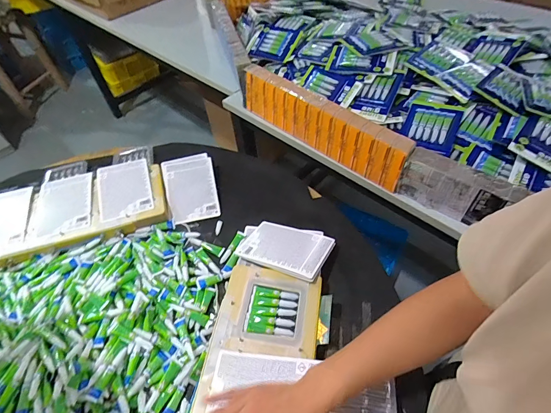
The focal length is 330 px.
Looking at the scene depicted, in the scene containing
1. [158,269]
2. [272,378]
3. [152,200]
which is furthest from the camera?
[152,200]

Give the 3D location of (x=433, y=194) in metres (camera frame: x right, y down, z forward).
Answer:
(0.330, -0.025, 0.696)

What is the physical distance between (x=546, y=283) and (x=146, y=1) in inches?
73.50

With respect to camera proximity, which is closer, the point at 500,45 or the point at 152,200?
the point at 152,200

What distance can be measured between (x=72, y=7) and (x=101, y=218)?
4.935 ft

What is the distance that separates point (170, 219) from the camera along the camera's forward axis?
75.3 centimetres

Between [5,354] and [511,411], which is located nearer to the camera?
[511,411]

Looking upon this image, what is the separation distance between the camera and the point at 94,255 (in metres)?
0.69

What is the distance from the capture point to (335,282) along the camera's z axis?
0.64 meters

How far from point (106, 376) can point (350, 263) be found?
0.47 meters

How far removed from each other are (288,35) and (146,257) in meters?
0.75

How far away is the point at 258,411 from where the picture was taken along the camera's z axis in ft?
1.27

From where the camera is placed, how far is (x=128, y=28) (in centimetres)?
138.4

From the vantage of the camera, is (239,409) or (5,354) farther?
(5,354)

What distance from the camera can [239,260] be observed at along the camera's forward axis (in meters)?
0.67

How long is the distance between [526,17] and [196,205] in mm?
1320

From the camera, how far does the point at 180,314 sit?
60.0 cm

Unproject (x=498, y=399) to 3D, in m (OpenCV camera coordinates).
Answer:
(0.187, 0.162, 0.280)

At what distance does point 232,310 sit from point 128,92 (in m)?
2.10

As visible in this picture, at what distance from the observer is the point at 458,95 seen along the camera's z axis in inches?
30.85

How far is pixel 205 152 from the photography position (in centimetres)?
83.9

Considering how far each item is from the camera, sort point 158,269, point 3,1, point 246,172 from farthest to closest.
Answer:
point 3,1 → point 246,172 → point 158,269

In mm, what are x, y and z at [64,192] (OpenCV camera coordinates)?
(-493, -33, 778)
